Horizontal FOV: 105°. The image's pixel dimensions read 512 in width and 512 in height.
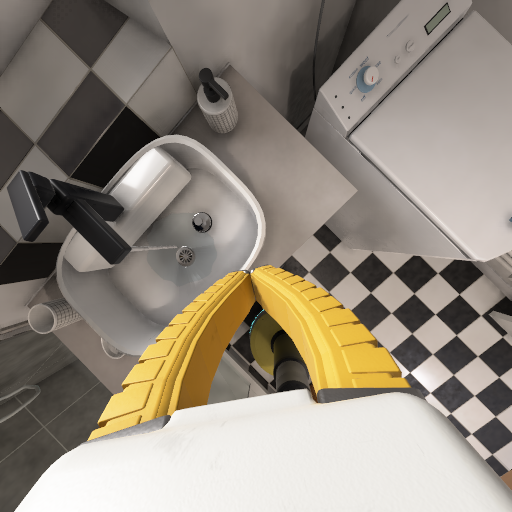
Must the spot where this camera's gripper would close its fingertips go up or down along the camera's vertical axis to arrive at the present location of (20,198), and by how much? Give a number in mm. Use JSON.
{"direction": "up", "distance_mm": 98}

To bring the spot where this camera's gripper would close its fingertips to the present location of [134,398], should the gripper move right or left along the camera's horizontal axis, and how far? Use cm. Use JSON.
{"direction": "left", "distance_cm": 3.7}

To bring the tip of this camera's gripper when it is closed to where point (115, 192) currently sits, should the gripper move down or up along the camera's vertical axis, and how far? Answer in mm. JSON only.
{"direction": "up", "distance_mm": 159}

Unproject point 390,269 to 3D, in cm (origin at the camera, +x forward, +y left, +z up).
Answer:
(133.5, -92.0, -9.2)

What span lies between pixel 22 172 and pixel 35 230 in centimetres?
10.6

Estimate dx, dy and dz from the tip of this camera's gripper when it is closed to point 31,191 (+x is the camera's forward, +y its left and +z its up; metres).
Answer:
(0.085, 0.287, 0.107)

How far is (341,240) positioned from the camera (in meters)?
1.323

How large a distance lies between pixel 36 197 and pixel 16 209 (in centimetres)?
3.0

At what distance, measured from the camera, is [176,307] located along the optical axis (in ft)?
1.770

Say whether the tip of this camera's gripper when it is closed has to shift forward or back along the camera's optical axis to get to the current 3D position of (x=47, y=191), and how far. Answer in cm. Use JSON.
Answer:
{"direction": "forward", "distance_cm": 10.8}

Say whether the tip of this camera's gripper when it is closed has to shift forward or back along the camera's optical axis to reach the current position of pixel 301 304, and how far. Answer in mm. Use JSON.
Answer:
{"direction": "back", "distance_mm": 69}

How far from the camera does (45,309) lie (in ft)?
1.744

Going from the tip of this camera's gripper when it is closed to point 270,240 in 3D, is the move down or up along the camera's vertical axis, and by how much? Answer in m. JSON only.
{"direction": "up", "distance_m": 0.066}

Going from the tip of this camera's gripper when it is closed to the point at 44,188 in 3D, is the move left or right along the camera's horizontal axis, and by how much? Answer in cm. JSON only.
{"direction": "left", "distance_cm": 29.2}

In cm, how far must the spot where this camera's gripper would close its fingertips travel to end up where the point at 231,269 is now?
35.6

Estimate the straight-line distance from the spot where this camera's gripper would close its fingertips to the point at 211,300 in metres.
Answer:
0.053

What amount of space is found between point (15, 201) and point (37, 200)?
3.8 centimetres

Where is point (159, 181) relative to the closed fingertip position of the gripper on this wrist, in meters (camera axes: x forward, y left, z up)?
(0.244, 0.201, 0.181)

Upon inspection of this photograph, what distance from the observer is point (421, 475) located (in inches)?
1.14

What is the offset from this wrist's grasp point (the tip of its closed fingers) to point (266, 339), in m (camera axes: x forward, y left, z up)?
(1.004, -0.066, -0.477)
